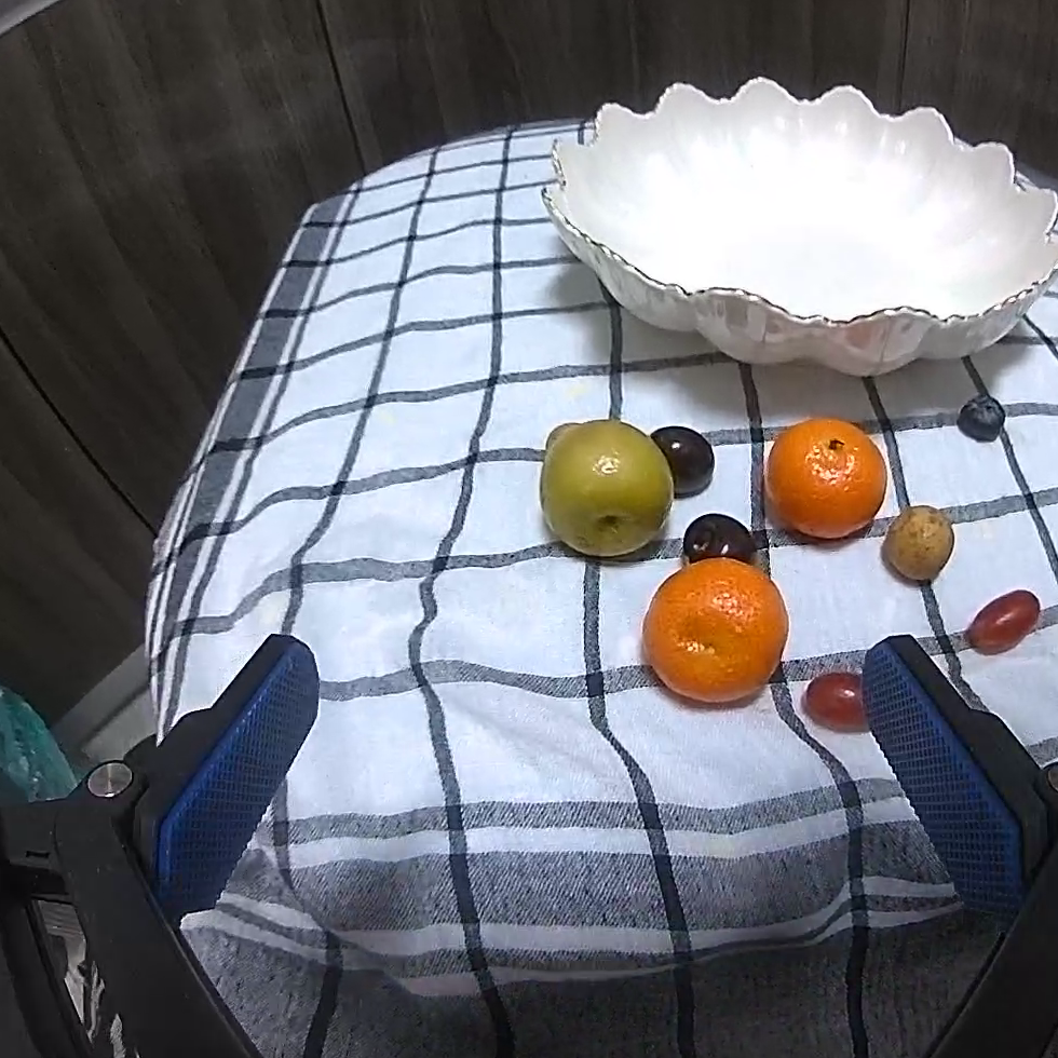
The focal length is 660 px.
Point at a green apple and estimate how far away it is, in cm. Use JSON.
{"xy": [606, 487], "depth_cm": 22.0}
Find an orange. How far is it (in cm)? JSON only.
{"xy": [825, 476], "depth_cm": 22.3}
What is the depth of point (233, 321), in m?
0.59
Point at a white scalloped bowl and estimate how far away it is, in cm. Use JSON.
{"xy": [803, 236], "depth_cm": 37.8}
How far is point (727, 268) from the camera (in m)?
0.36
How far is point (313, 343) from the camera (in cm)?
35.2
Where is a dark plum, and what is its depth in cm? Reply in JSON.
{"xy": [685, 460], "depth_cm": 25.3}
